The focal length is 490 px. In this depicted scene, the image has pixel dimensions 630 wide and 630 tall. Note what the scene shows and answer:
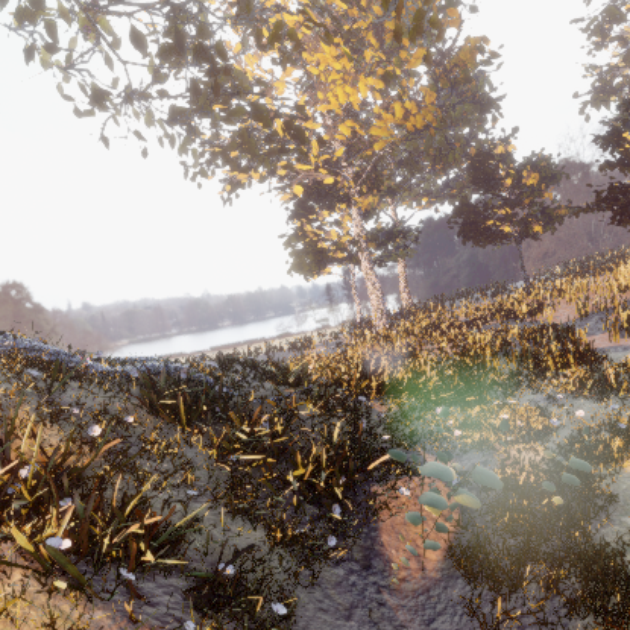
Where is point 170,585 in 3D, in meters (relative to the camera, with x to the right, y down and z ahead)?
(-1.89, 3.62, 6.48)

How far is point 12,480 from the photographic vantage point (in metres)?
7.26

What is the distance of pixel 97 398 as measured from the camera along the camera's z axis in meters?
10.8

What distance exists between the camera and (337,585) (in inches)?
312

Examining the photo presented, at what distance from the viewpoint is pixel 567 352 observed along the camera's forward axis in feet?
61.3

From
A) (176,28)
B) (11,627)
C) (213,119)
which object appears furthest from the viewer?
(213,119)

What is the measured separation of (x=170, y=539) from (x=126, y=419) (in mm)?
3741

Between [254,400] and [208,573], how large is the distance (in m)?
5.48

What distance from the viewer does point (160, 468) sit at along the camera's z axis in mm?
8750

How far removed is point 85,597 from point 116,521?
4.04 ft

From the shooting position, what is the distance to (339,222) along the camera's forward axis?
3623 centimetres

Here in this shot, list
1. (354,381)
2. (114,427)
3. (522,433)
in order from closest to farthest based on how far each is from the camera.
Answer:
1. (114,427)
2. (522,433)
3. (354,381)

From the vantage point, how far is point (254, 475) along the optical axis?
32.6 feet

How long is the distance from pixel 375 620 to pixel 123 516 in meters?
4.16

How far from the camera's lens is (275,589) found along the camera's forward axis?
7321mm

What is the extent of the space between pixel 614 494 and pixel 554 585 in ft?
9.26

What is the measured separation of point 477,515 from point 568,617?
8.77 feet

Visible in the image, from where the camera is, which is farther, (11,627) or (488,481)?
(488,481)

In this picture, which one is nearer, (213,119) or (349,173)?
(213,119)

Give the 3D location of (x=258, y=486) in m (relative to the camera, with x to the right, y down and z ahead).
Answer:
(-1.08, 3.44, 9.66)

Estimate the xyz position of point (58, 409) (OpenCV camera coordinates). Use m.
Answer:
(-4.91, 1.85, 9.70)

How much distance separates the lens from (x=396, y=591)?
8.15m

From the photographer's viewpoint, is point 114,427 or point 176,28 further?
point 176,28
